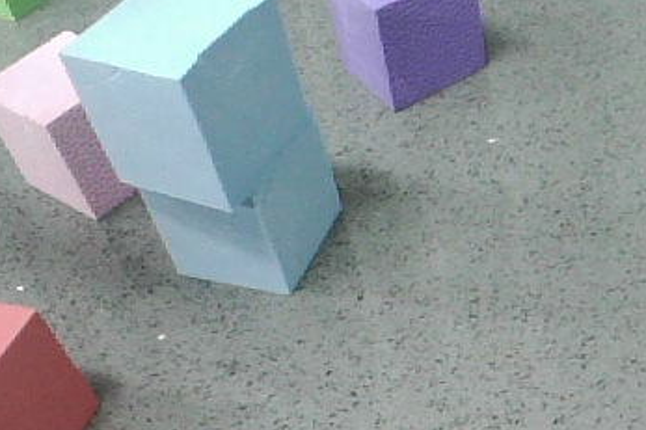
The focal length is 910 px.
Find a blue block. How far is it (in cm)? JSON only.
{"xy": [183, 77], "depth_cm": 31.5}
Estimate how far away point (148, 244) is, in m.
0.450
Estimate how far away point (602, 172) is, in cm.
43.5
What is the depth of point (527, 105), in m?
0.478
